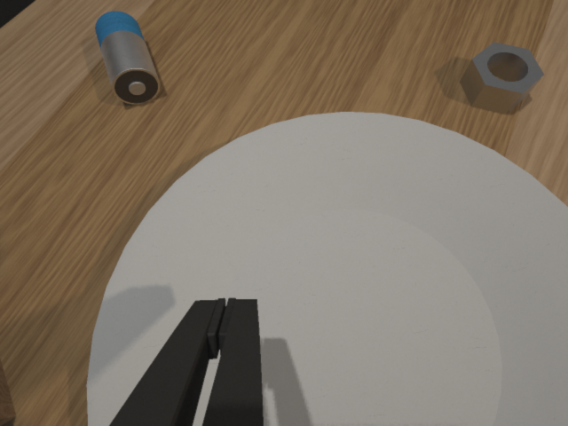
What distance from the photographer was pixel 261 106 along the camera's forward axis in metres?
0.208

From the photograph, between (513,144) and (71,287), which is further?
(513,144)

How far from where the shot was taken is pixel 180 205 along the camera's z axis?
16.4cm

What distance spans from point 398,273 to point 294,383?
66 mm

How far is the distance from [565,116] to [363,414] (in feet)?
0.633

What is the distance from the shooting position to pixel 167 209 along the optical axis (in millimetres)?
162

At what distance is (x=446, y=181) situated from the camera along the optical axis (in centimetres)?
16.8

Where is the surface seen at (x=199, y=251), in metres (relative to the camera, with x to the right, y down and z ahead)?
(-0.039, 0.018, 0.163)

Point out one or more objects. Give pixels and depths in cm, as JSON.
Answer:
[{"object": "battery", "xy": [126, 58], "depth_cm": 19.3}, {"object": "plate", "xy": [356, 277], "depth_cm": 16.2}, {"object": "nut", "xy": [504, 68], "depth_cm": 20.2}]

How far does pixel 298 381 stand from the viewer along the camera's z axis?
0.481 feet

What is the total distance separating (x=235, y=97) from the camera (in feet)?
0.695

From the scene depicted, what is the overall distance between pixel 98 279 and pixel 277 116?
127mm

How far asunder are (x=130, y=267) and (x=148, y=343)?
0.033 metres

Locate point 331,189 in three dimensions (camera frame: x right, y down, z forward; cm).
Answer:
(2.4, -1.2, 17.6)

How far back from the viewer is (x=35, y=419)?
14.9 cm

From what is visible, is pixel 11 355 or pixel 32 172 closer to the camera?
pixel 11 355

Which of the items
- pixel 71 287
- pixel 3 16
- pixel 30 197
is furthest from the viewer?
pixel 3 16

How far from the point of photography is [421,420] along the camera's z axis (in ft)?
0.456
